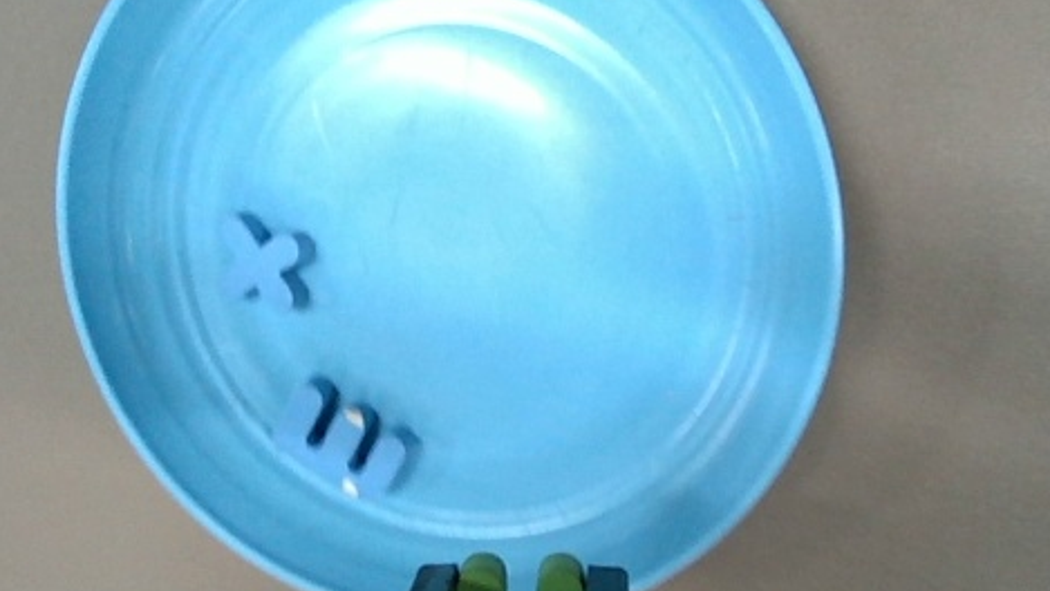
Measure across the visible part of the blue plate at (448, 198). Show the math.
Real size ≈ 19.6 cm
Edges: (59, 223), (840, 223)
Apparent size = 840 − 59 = 781 px
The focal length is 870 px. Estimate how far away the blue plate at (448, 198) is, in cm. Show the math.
Distance from the camera = focal length × real size / apparent size = 870 × 19.6 / 781 = 21.8 cm
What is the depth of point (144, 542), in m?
0.278
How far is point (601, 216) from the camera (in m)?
0.226
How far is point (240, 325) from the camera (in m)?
0.248
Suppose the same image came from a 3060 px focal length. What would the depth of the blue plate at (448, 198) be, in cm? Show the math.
Distance from the camera = focal length × real size / apparent size = 3060 × 19.6 / 781 = 76.8 cm
